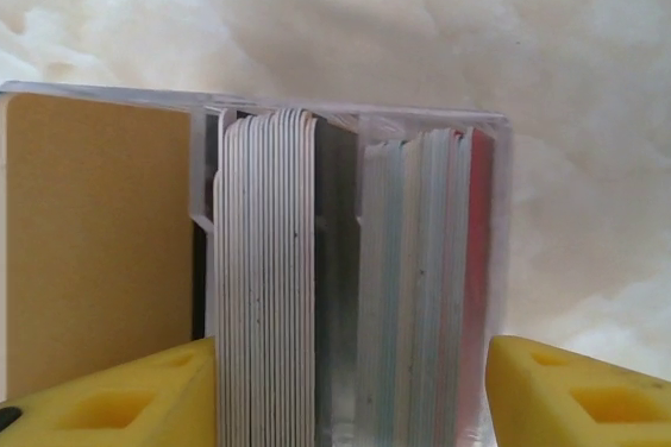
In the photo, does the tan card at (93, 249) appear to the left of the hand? yes
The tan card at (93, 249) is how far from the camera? 8.0 centimetres
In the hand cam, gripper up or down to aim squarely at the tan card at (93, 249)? up
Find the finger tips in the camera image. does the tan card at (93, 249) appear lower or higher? higher
